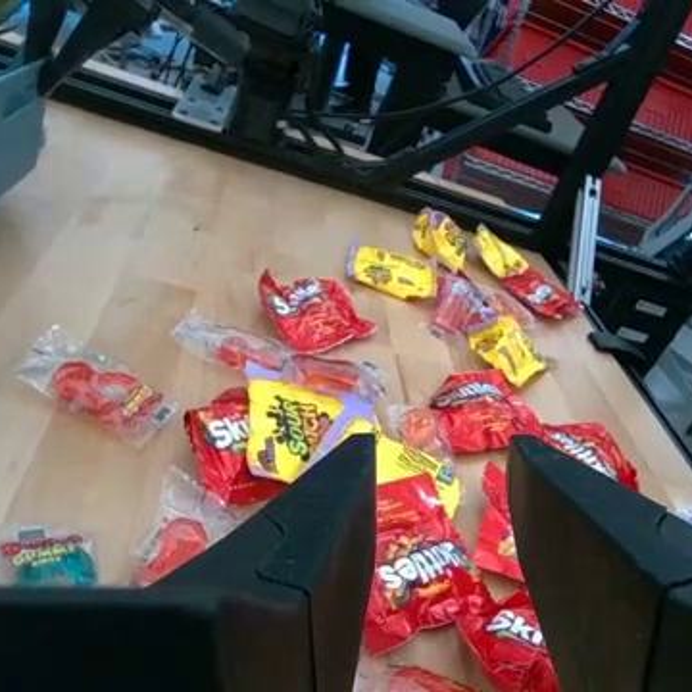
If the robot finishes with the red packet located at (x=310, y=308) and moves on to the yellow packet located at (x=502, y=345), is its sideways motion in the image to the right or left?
right
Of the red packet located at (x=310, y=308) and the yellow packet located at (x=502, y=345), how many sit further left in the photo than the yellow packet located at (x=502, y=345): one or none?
one
